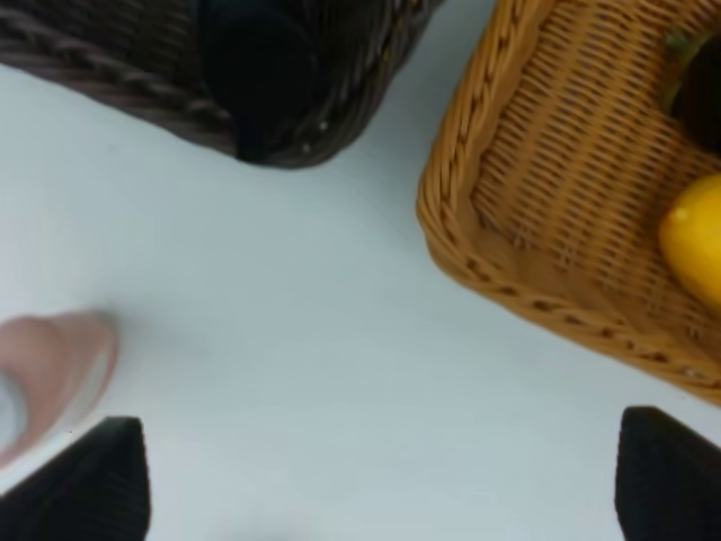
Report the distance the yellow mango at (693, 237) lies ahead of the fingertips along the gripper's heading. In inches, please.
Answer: approximately 6.6 inches
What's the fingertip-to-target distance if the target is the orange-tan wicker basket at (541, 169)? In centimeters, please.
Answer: approximately 23.4 centimeters
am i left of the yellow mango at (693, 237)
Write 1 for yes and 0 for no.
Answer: 1
